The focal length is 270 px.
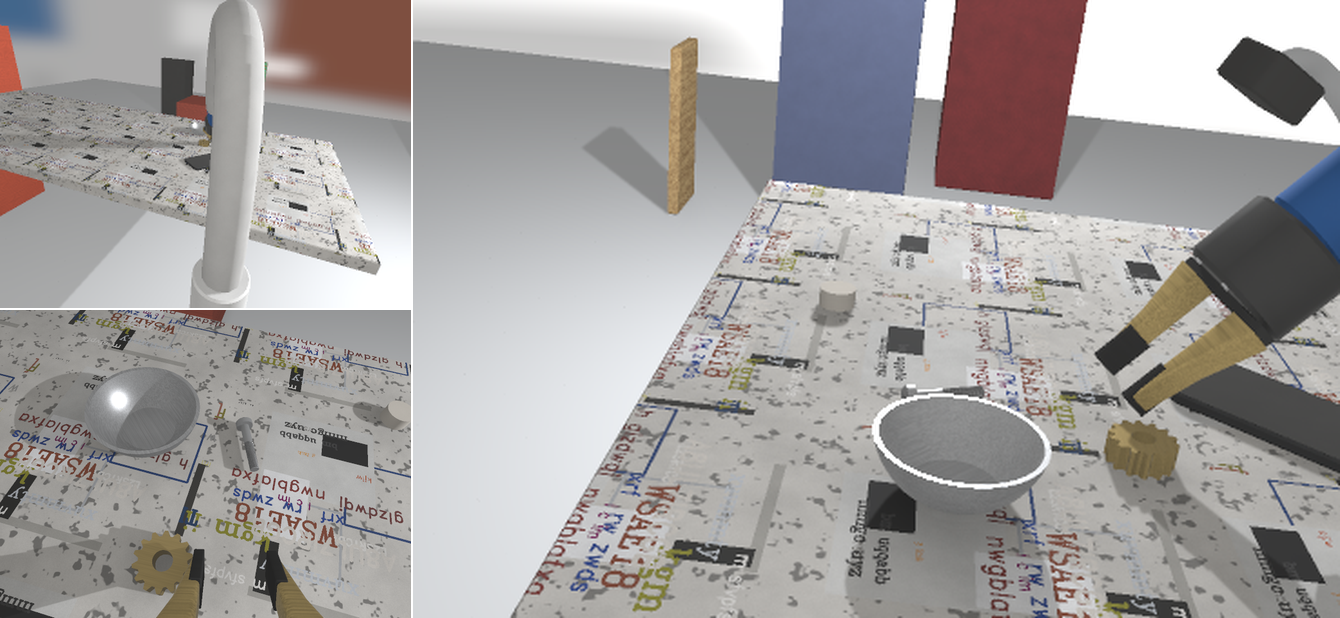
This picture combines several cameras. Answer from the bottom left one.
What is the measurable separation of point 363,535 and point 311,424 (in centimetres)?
11.1

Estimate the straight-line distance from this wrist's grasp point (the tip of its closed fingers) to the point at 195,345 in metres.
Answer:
0.245

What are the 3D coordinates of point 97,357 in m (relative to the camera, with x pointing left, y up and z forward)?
(0.117, 0.115, 0.292)

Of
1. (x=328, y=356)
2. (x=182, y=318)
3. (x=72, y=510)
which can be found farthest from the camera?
(x=182, y=318)

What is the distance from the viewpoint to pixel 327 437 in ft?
0.816

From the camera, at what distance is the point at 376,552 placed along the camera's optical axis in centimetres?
19.7

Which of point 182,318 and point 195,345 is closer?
point 195,345

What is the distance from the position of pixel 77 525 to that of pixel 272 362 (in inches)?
9.97

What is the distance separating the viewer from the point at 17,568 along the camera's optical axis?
18.7 centimetres

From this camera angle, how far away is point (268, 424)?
0.835ft

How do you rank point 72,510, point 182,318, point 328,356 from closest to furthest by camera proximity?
point 72,510
point 328,356
point 182,318

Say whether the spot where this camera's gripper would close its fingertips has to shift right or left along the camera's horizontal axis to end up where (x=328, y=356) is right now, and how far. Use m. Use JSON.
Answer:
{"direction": "right", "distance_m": 0.125}

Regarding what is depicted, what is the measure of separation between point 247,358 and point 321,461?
146 mm

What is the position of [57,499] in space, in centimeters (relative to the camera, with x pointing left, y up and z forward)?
(11.5, -2.8, 21.2)

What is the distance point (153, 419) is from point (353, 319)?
5.934 ft

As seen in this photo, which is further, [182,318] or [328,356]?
[182,318]

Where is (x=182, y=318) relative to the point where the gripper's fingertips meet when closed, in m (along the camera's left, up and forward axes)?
(0.048, 0.245, 0.163)

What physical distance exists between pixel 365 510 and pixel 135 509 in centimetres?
18.6

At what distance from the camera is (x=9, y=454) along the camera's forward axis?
23.1 cm

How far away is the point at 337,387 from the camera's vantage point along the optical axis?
0.282m

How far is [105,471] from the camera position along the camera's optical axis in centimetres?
22.5

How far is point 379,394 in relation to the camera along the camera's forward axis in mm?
279

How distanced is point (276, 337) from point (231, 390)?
10.7 centimetres

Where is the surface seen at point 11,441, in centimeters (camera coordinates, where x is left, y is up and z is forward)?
(16.7, 1.9, 23.7)

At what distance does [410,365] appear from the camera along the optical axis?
0.995 feet
